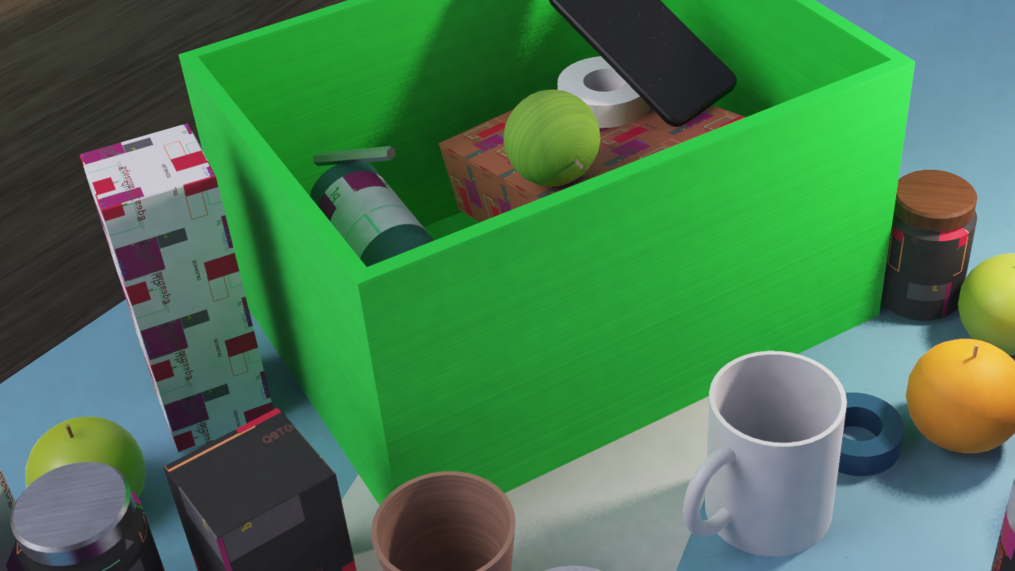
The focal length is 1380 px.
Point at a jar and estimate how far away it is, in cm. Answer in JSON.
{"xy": [82, 523], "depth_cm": 74.2}
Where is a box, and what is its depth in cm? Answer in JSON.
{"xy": [181, 281], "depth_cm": 89.5}
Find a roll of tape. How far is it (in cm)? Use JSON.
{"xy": [875, 448], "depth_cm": 91.4}
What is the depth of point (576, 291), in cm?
85.7
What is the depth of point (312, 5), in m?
1.42
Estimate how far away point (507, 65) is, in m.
1.11
